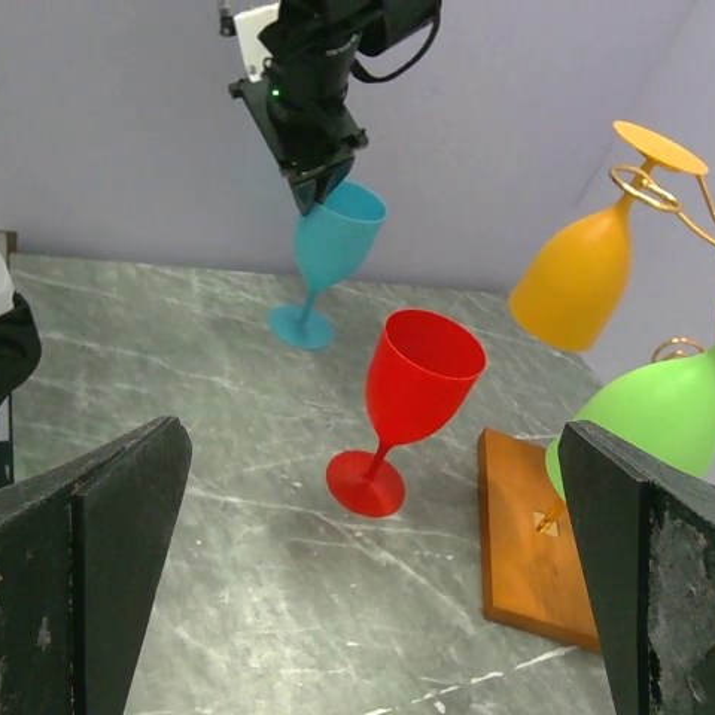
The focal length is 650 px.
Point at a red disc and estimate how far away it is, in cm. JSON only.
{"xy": [370, 498], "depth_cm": 56.7}
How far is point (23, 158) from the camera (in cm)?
60.5
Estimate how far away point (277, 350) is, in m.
0.677
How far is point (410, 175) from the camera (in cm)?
79.7
